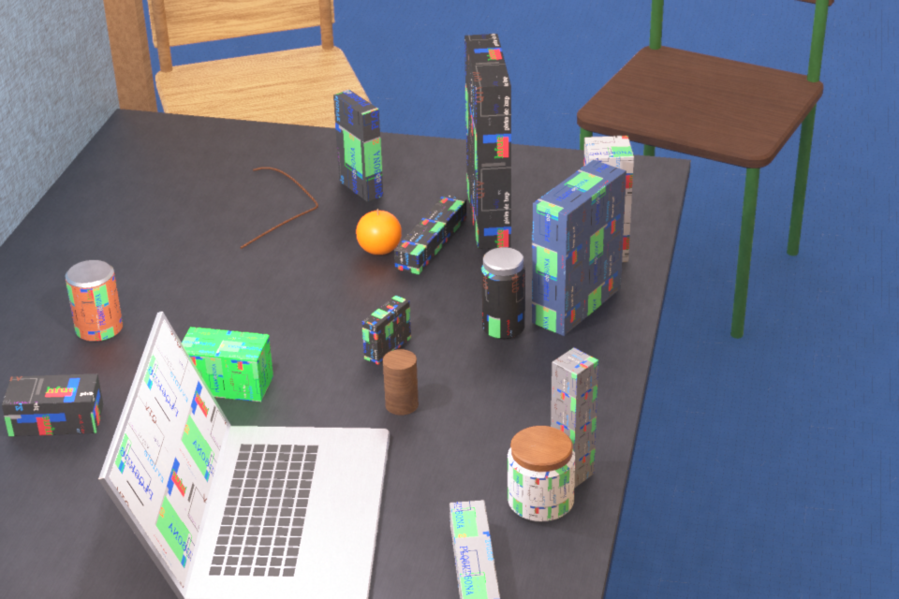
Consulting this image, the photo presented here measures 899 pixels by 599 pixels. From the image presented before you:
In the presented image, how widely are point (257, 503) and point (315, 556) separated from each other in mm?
134

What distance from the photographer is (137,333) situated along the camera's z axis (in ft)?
8.231

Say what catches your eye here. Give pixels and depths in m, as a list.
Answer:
- box (578, 246): 2.417 m
- cylinder (401, 382): 2.290 m

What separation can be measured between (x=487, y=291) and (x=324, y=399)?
30.0 cm

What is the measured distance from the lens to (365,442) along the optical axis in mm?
2256

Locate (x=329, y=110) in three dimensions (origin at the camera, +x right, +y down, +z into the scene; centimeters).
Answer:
(-26.3, -41.3, 348.0)

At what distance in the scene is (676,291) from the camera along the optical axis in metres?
3.690

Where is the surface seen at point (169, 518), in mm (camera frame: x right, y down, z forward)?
(-357, 279, 2030)

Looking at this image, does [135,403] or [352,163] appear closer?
[135,403]

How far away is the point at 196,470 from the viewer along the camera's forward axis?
2.142 meters

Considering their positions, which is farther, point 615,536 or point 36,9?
point 36,9

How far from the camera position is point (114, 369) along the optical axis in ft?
7.980

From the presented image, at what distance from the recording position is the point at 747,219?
132.17 inches

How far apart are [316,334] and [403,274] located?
212 mm

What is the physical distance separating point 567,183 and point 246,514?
2.337 ft

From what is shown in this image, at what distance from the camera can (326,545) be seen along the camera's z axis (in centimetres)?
208.3

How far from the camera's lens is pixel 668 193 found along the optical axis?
2832 millimetres

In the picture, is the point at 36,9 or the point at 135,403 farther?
the point at 36,9
